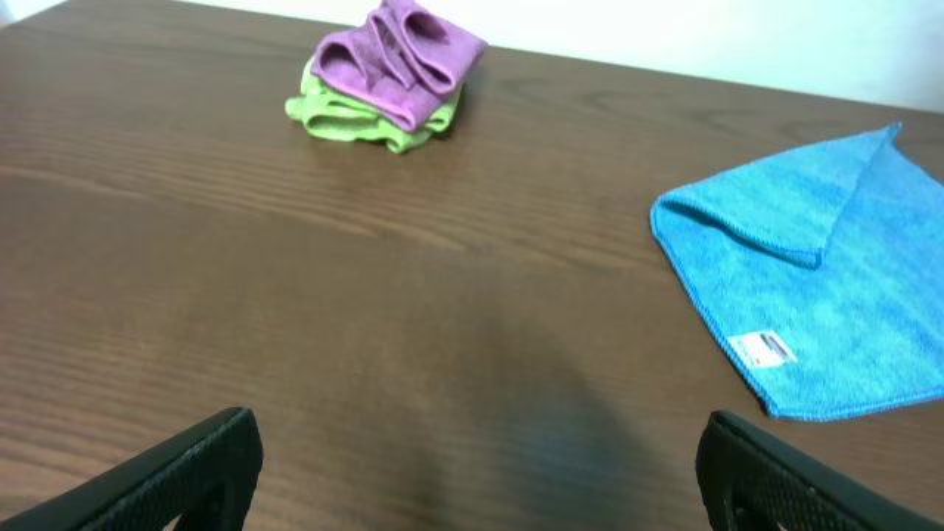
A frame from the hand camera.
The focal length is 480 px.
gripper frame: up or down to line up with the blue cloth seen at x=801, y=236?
Down.
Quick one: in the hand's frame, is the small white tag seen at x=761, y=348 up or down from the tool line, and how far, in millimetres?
Down by 96mm.
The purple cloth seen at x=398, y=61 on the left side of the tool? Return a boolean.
True
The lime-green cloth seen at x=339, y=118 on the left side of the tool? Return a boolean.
True
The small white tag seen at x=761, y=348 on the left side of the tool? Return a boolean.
False
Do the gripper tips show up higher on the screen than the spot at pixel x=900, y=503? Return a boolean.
True.
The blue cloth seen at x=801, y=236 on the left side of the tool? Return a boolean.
False
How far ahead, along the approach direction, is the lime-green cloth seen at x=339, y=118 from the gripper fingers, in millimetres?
319mm.
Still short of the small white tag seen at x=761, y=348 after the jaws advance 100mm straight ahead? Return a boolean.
True
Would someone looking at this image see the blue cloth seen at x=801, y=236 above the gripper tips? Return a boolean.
True.
